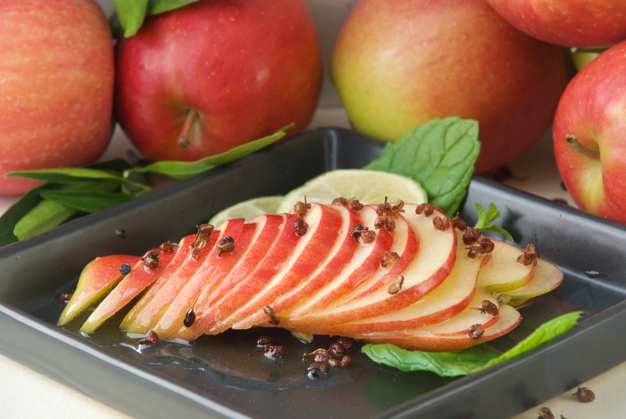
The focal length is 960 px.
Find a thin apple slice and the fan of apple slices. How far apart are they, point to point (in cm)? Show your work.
Thin apple slice: at (412, 274), depth ≈ 26.0 cm
Fan of apple slices: at (324, 277), depth ≈ 26.0 cm
Gap across the image ≈ 2.4 cm
Depth gap = 26.0 - 26.0 = 0.0 cm
Straight-line distance = √(gap across the image² + depth gap²) = √(2.4² + 0.0²) = 2.4 cm
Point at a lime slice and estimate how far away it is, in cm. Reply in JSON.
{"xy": [355, 188], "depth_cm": 33.0}
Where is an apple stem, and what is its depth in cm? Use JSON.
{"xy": [187, 129], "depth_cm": 35.0}
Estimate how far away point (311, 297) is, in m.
0.26
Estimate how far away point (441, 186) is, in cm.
32.4
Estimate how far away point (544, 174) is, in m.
0.38
